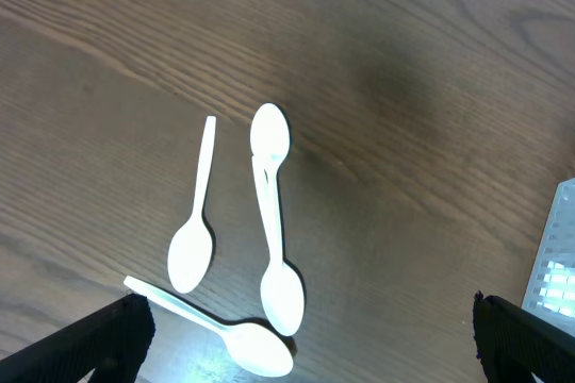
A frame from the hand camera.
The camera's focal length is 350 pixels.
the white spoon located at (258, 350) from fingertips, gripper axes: Left 4.5cm, down 19.0cm, forward 14.3cm
